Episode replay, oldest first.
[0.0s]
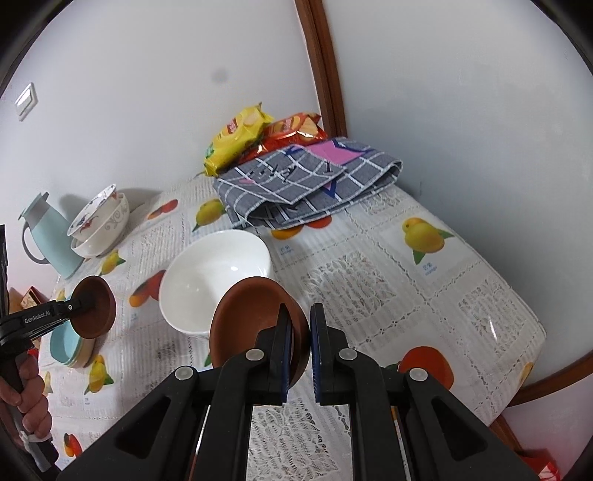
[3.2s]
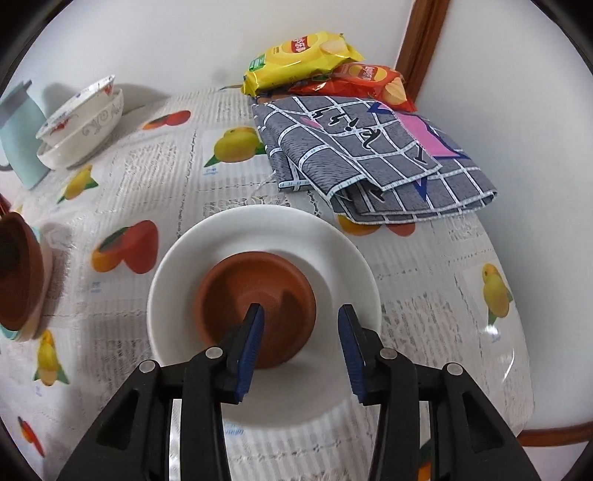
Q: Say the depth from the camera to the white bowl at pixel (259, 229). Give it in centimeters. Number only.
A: 13.8
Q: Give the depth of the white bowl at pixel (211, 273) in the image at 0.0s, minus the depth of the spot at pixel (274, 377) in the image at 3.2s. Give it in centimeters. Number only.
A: 13.1
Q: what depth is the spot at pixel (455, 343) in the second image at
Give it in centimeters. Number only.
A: 15.5
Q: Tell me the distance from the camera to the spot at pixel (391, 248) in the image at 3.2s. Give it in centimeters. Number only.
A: 19.6
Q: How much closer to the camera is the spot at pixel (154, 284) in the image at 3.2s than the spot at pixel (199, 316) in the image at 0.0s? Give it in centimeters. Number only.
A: 11.6
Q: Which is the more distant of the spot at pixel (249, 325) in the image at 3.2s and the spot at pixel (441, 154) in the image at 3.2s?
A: spot at pixel (441, 154) in the image at 3.2s
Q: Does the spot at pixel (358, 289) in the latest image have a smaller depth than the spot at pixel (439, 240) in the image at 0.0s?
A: yes
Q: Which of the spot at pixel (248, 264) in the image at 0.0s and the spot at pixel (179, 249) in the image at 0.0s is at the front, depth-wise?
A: spot at pixel (248, 264) in the image at 0.0s
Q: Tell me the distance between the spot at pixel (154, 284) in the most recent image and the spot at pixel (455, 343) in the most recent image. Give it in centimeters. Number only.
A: 22.8
